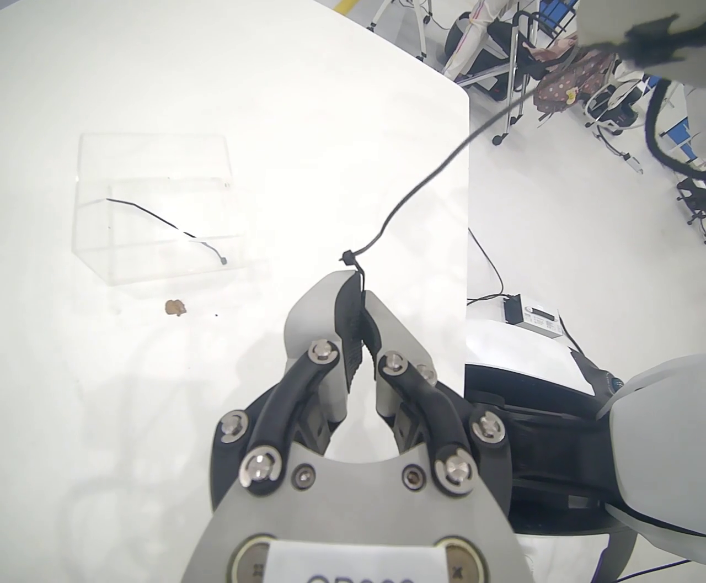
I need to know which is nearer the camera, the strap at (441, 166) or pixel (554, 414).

the strap at (441, 166)

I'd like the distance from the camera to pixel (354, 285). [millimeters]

118mm

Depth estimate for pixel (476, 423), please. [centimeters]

7.3cm

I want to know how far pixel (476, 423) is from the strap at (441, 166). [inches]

14.0in

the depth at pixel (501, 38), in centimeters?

143.2cm

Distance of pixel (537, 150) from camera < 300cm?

yes

